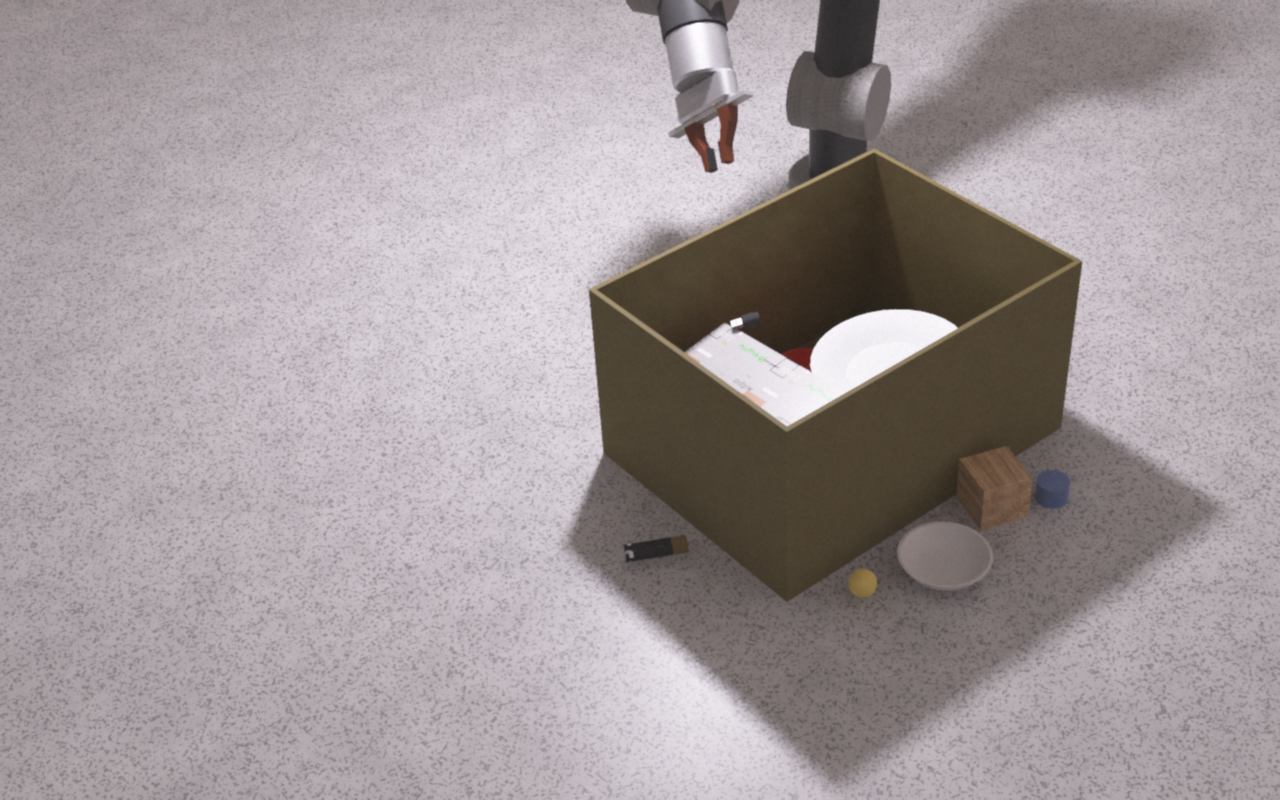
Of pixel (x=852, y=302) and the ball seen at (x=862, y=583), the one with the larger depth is pixel (x=852, y=302).
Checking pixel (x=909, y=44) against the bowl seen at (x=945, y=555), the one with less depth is the bowl seen at (x=945, y=555).
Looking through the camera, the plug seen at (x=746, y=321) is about 1.83 meters away.
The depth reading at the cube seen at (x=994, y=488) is 1.74 meters.
